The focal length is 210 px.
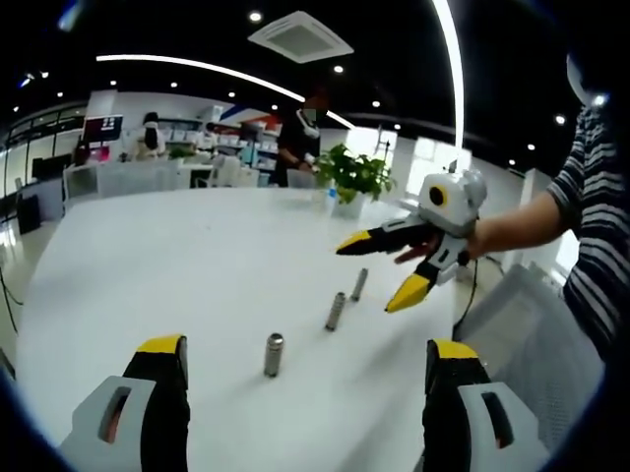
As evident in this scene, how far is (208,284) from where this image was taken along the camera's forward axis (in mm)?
296

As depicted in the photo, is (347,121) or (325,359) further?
(347,121)

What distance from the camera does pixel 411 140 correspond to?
4185mm

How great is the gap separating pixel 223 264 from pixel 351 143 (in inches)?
215.89

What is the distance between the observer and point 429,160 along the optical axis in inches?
158.91

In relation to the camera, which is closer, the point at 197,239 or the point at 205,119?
the point at 197,239

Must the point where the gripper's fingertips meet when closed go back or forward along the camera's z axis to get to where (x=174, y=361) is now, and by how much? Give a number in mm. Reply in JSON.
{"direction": "back", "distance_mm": 51}

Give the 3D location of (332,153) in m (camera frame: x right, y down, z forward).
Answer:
(0.095, -0.433, 0.935)

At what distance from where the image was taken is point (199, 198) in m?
0.812

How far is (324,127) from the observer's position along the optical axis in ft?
17.178

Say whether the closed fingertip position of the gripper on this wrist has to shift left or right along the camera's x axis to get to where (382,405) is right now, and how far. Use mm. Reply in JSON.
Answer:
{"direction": "right", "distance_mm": 68}

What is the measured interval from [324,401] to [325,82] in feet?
15.729

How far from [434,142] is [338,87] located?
8.348 feet

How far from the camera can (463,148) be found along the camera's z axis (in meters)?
3.452

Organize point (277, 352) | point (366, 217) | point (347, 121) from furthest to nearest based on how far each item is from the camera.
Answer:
point (347, 121)
point (366, 217)
point (277, 352)

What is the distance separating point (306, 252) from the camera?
0.489 metres

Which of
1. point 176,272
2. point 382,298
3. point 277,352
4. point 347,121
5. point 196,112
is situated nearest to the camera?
point 277,352

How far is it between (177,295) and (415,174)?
5.105 metres

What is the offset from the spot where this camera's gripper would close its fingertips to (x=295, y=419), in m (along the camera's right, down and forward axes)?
(-0.018, 0.097, 0.021)

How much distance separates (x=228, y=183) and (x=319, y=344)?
292.5 centimetres

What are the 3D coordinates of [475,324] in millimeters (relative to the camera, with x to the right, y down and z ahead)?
(288, 143, 264)

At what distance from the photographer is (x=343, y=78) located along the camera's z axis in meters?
3.086

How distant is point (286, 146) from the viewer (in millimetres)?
1621

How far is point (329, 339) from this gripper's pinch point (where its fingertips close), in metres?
0.145

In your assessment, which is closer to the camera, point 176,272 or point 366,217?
point 176,272

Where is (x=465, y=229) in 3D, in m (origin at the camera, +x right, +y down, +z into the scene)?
(0.178, -0.017, 0.196)

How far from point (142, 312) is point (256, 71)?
4.846m
